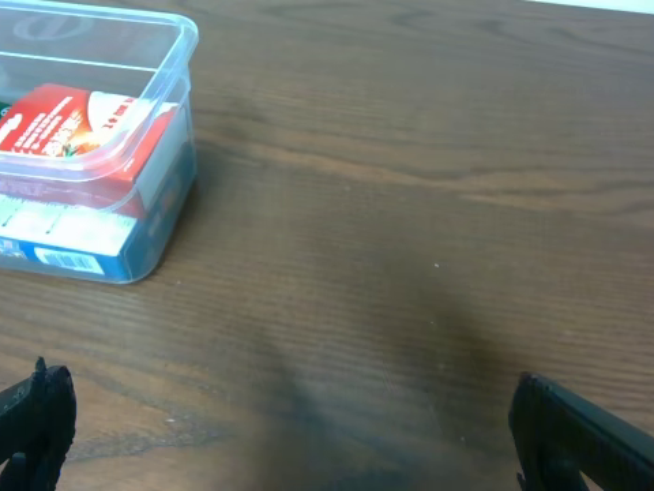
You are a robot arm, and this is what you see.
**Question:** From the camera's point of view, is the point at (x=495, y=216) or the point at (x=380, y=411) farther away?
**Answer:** The point at (x=495, y=216)

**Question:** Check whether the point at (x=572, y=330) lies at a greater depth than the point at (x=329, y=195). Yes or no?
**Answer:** No

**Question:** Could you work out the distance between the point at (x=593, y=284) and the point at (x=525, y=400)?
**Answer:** 21.0 centimetres

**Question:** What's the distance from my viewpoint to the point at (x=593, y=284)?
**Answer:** 27.1 centimetres

